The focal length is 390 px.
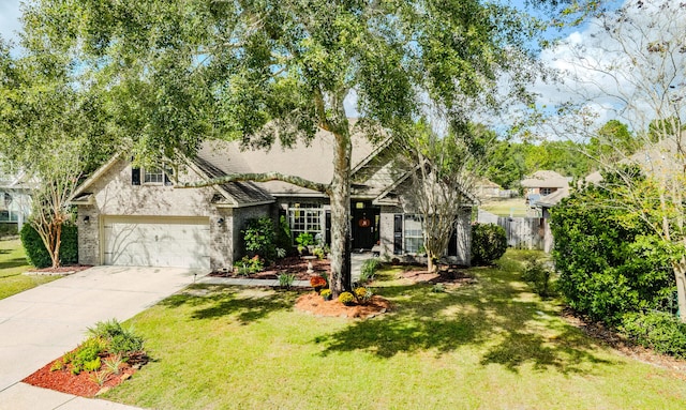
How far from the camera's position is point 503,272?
1727 cm

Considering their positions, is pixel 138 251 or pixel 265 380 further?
pixel 138 251

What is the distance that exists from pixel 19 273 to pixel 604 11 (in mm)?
21977

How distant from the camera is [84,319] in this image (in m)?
10.8

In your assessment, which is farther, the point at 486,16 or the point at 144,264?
the point at 144,264

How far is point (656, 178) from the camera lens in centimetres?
866

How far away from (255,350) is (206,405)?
7.30 feet

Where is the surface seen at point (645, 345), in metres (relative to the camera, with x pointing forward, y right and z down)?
(8.95, 6.89, 3.20)

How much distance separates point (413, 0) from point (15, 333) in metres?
12.4

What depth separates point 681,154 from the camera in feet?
26.8

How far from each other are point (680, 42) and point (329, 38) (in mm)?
7365

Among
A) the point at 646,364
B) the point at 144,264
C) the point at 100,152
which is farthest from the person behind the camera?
the point at 144,264

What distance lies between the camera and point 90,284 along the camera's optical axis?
47.4ft

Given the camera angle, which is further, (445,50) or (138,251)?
(138,251)

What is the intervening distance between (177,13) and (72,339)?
7981 mm

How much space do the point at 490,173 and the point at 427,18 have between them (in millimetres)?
9429

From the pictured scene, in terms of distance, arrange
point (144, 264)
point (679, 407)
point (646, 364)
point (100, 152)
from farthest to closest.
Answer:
1. point (144, 264)
2. point (100, 152)
3. point (646, 364)
4. point (679, 407)

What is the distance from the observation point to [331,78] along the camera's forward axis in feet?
26.3

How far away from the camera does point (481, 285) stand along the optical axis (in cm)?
1489

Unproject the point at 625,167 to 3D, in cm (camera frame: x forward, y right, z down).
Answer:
(989, 711, -94)

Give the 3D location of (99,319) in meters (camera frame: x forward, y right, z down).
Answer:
(10.88, -6.75, 3.18)

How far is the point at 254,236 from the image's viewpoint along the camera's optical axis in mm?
16766

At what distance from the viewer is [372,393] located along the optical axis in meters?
6.99
